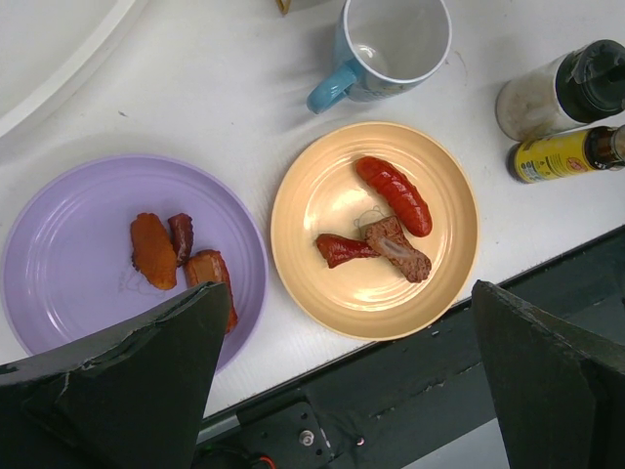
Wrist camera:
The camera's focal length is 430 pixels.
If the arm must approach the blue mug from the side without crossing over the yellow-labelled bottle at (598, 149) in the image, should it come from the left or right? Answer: Left.
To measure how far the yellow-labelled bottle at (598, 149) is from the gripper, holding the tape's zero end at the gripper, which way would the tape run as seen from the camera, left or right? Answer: Right.
